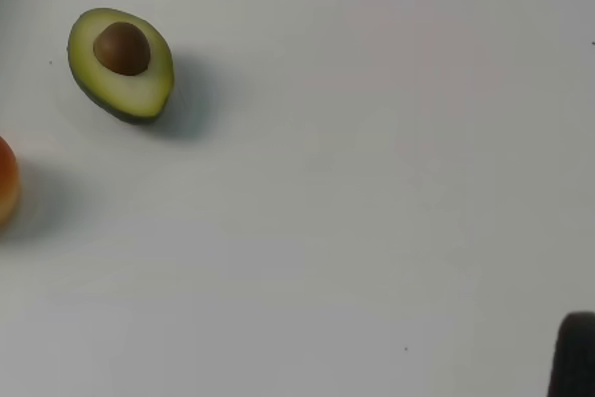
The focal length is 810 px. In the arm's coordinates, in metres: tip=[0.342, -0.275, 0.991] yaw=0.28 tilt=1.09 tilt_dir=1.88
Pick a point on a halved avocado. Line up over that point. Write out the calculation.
Halved avocado: pixel (120, 63)
Where the gripper would land: below the image
Error right in the image ≈ -0.059 m
Error up in the image ≈ 0.261 m
Image right, in the arm's axes = (cos(yaw), sin(yaw)) = (cos(0.28), sin(0.28)) = (0.961, 0.276)
Image up, in the arm's axes = (-sin(yaw), cos(yaw)) = (-0.276, 0.961)
Move = error right · image right + error up · image up = -0.059 · (0.961, 0.276) + 0.261 · (-0.276, 0.961) = (-0.129, 0.235) m
New position = tip + move = (0.342, -0.275) + (-0.129, 0.235) = (0.213, -0.040) m
Distance to move = √((-0.129)² + 0.235²) = 0.268 m
Lined up before moving (within 0.02 m)? 0.268 ≥ 0.02, so no
